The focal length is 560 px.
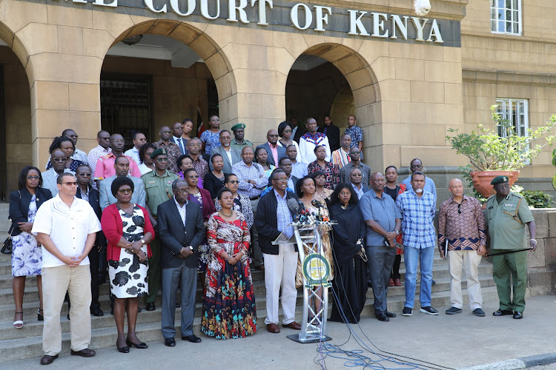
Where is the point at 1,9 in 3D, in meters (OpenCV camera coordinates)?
(-4.75, -3.02, 9.59)

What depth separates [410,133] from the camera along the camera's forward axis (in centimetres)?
1278

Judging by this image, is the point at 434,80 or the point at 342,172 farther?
the point at 434,80

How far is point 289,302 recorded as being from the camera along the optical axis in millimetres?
7602

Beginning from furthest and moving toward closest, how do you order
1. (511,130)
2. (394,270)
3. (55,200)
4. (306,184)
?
(511,130), (394,270), (306,184), (55,200)

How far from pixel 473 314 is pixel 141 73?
10643 mm

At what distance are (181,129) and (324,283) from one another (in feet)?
13.5

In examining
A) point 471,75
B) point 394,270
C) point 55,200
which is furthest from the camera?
point 471,75

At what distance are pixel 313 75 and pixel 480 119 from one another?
511 cm

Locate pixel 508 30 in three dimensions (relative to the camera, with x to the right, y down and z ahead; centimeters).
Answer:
(701, -471, 1703)

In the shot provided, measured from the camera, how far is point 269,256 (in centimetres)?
748

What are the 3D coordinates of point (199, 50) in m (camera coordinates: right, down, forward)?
(-1.65, -2.81, 11.69)

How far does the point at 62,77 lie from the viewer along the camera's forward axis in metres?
9.95

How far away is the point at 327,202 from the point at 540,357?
3.39 meters

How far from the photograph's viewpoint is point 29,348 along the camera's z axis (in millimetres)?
6367

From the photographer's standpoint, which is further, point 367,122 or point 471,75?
point 471,75

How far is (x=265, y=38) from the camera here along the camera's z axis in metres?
11.6

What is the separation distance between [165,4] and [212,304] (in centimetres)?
623

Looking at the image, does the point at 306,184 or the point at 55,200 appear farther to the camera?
the point at 306,184

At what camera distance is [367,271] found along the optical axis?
8.55 meters

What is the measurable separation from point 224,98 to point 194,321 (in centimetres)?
567

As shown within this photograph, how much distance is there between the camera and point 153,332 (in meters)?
7.04

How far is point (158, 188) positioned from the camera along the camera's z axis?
25.3 feet
